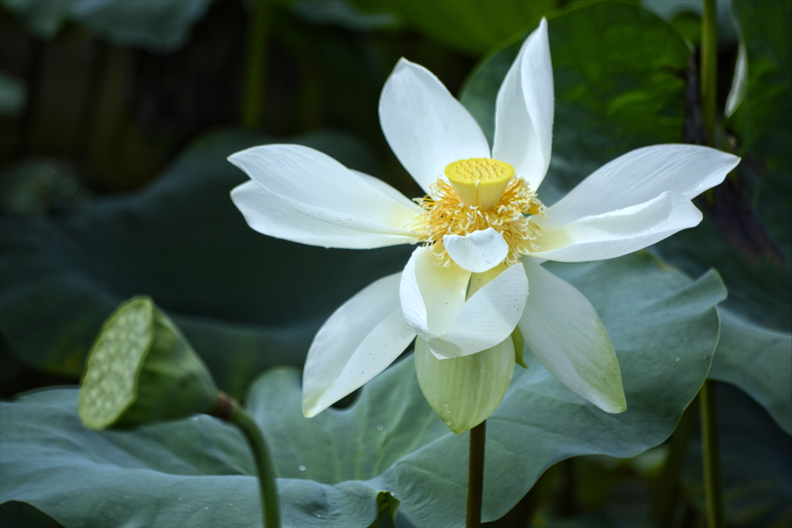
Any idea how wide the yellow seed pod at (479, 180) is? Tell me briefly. Just about 2.5 cm.
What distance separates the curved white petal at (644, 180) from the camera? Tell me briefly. 37.0 cm.
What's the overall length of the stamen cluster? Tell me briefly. It's 5.5 cm long.
